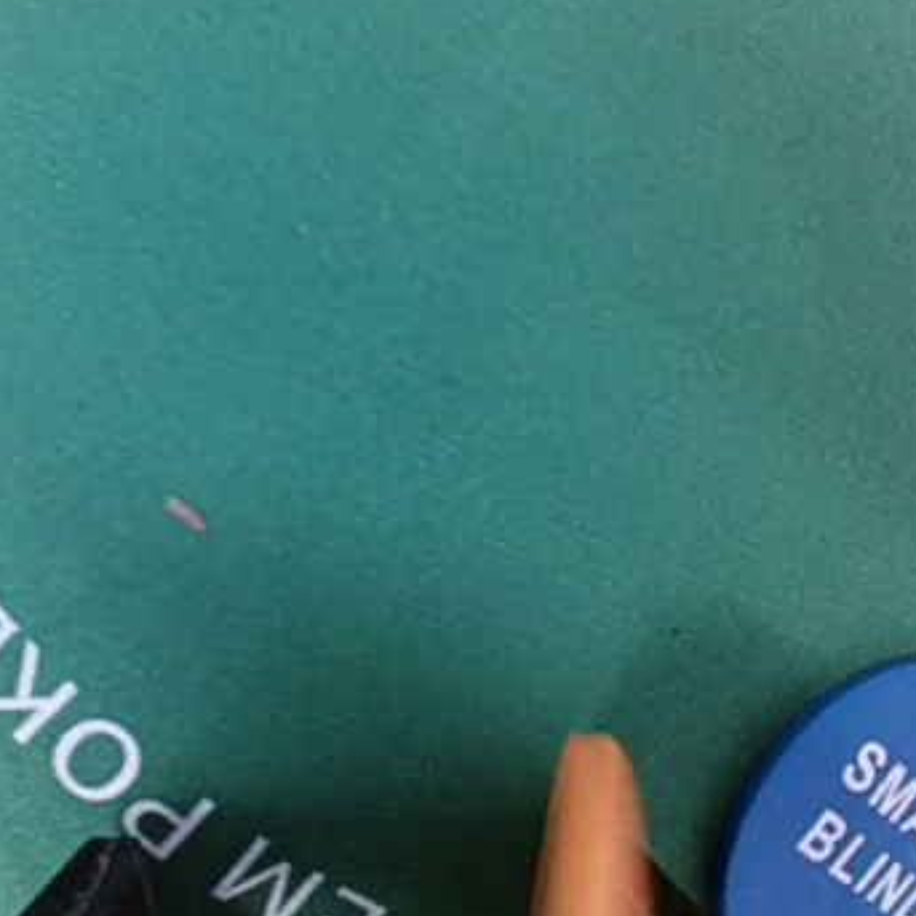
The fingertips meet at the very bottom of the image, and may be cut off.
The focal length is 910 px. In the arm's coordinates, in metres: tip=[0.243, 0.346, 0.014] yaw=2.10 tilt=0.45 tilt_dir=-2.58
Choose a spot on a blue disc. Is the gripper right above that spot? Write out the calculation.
Blue disc: pixel (887, 813)
Where the gripper would land: (362, 887)
Error right in the image ~ 0.066 m
Error up in the image ~ 0.003 m
Image right, in the arm's axes = (cos(yaw), sin(yaw)) = (cos(2.10), sin(2.10)) = (-0.505, 0.863)
Image up, in the arm's axes = (-sin(yaw), cos(yaw)) = (-0.863, -0.505)
Move = error right * image right + error up * image up = 0.066 * (-0.505, 0.863) + 0.003 * (-0.863, -0.505) = (-0.036, 0.055) m
Target = tip + move = (0.243, 0.346) + (-0.036, 0.055) = (0.207, 0.401) m
Length of the move = sqrt((-0.036)**2 + 0.055**2) = 0.066 m
Lined up (within 0.02 m)? 0.066 >= 0.02, so no
